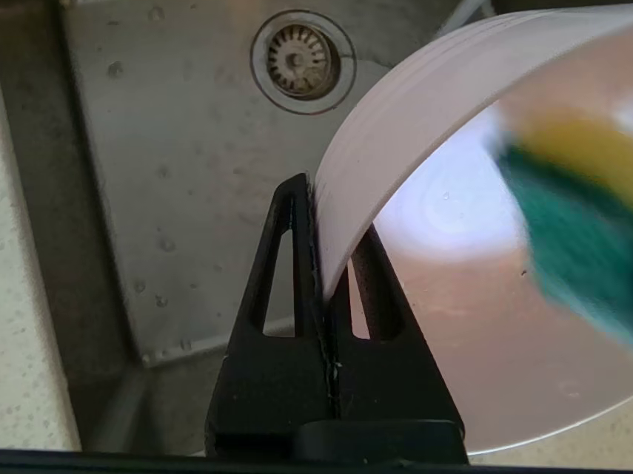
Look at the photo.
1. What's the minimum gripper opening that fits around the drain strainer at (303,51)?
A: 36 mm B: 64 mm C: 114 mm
C
